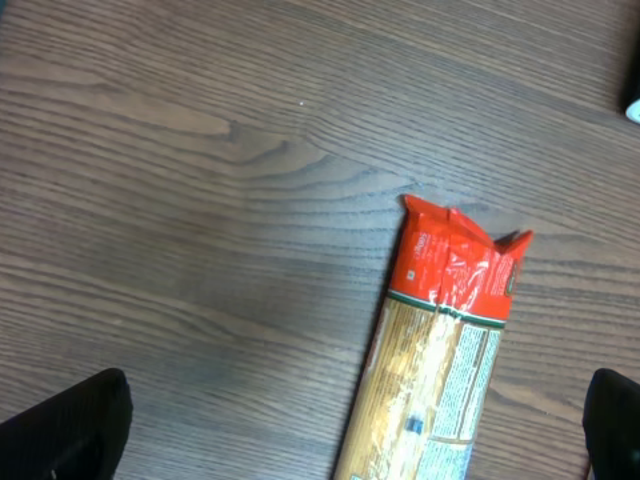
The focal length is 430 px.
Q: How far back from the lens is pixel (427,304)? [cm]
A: 26.9cm
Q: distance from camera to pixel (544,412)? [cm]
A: 31.1cm
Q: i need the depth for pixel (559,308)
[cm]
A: 31.1cm
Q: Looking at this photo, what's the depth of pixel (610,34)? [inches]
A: 12.2in
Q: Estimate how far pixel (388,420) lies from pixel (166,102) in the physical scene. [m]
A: 0.253m
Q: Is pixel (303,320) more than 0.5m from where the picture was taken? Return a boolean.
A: false
